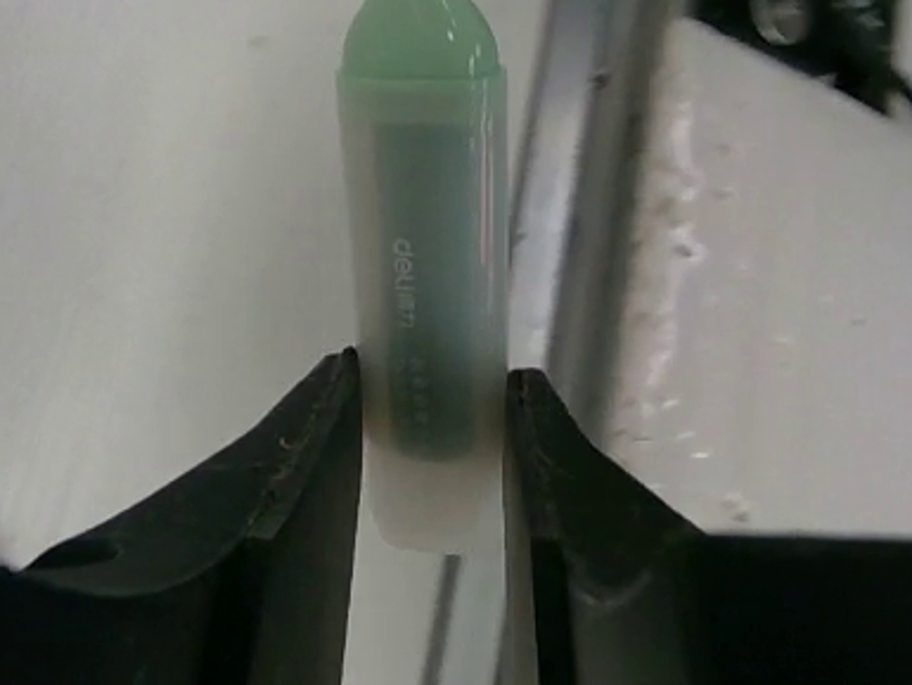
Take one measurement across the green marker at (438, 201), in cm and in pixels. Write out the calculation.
Real size ≈ 2.3 cm
Edges: (350, 204), (504, 199)
Size in the image = sqrt((504 - 350)^2 + (204 - 199)^2) = 154 px
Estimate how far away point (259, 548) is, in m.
0.077
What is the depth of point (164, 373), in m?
0.248
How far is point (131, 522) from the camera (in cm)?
8.4
